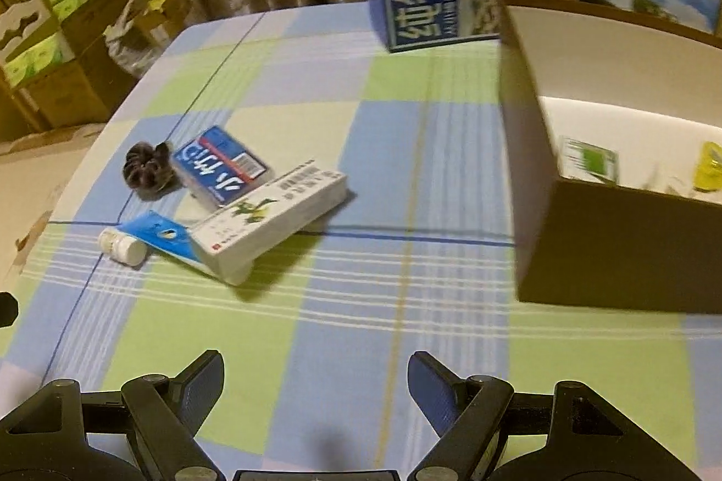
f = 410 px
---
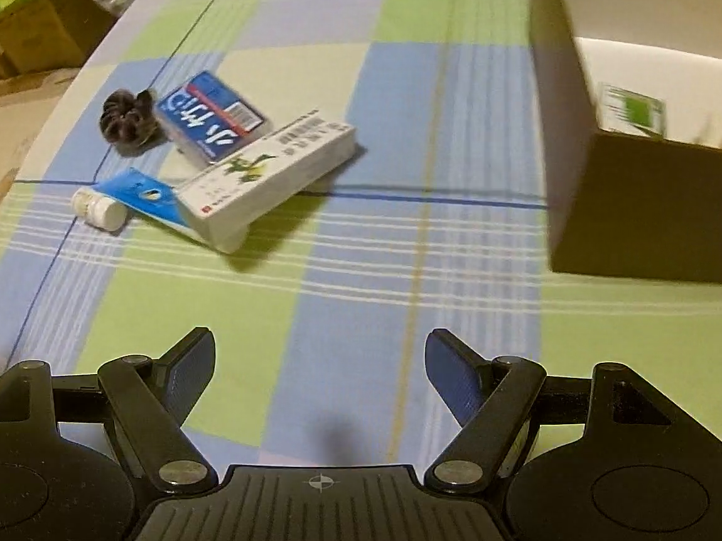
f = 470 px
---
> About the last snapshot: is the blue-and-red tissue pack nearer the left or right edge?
Left.
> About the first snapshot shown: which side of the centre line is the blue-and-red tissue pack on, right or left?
Left.
